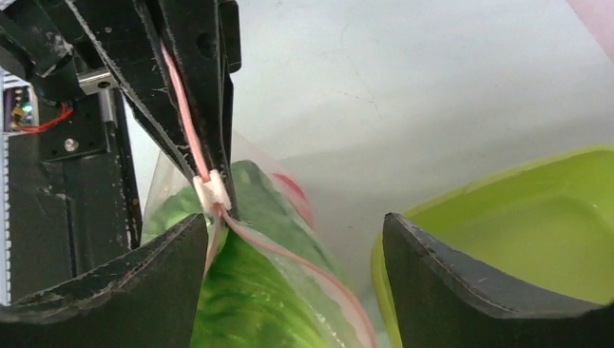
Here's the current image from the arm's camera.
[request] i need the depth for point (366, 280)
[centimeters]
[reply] The depth is 43.9cm.
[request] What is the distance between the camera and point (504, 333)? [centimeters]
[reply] Estimated at 6.3cm.
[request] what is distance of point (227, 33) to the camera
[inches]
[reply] 7.4in or so.
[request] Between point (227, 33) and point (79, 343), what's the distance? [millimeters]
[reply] Around 158mm, point to point.
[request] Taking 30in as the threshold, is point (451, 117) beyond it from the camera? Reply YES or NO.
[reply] NO
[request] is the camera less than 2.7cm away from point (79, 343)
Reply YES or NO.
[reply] NO
